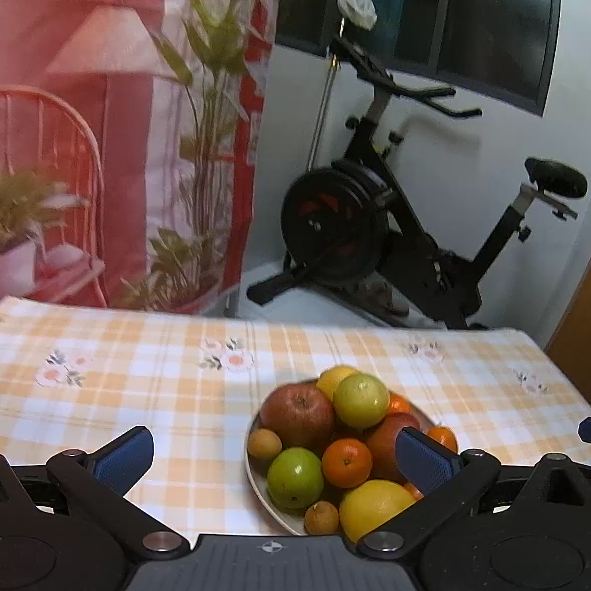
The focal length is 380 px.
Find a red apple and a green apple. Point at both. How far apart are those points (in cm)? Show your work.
Red apple: pixel (298, 414), depth ≈ 30.1 cm
Green apple: pixel (295, 477), depth ≈ 26.7 cm
Gap in the image plane ≈ 4.2 cm
Depth gap = 30.1 - 26.7 = 3.4 cm
Straight-line distance = √(gap in the image plane² + depth gap²) = √(4.2² + 3.4²) = 5.4 cm
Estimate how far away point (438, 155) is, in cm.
122.6
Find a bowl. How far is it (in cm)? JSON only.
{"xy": [257, 481], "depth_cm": 28.5}
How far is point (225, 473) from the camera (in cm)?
30.9
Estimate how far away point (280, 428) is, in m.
0.30
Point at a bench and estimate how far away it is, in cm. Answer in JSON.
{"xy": [90, 403], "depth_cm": 34.4}
